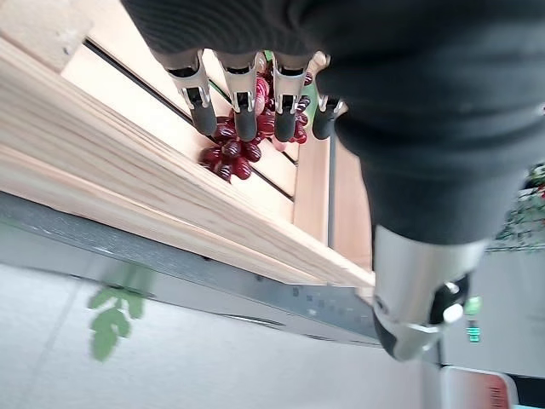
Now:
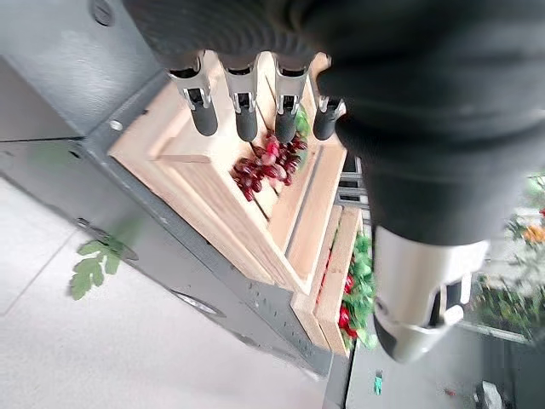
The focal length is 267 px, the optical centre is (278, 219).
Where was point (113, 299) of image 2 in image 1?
[151, 344]
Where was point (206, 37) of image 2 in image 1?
on the gripper
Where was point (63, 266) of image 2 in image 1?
[77, 327]
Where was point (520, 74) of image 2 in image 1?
on the gripper
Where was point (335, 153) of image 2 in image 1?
hidden
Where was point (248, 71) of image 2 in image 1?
on the gripper
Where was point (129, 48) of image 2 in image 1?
out of view
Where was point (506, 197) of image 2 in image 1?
on the gripper
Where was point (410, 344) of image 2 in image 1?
on the gripper
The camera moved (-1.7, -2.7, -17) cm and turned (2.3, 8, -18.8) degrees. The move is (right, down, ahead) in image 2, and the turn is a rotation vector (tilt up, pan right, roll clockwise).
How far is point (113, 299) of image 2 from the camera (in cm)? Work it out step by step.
In image 1: (151, 344)
Lens distortion: small
Corrected for the turn = (151, 344) rotated by (-2.3, -8, 18.8) degrees = (59, 310)
Shift in x = 59 - 113 = -54 px
Pixels from centre = 59 - 278 = -219 px
Depth = (focal length * move right - pixels from centre * move ahead) / shift = (267 * (-1.7) - (-219) * (-17)) / (-54) = (-453.9 - 3723) / (-54) = -4176.9 / (-54) = 77.3 cm
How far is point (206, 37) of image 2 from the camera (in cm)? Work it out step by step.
In image 1: it moves with the camera, so can't triangulate
Depth by eye ~ 7.7 cm
